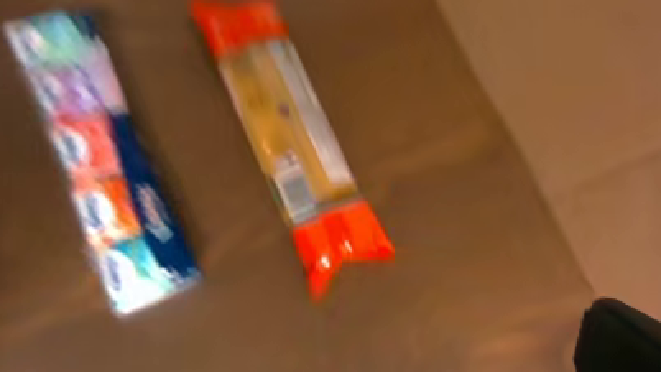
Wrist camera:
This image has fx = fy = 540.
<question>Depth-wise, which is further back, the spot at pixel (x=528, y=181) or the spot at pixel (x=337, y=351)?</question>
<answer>The spot at pixel (x=528, y=181)</answer>
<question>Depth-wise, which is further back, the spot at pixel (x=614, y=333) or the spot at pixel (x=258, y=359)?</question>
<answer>The spot at pixel (x=258, y=359)</answer>
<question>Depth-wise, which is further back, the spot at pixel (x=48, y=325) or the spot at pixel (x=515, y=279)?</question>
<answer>The spot at pixel (x=515, y=279)</answer>
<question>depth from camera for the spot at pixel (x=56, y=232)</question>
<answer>44.6 centimetres</answer>
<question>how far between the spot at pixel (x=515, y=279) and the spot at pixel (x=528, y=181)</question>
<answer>11.2 centimetres</answer>
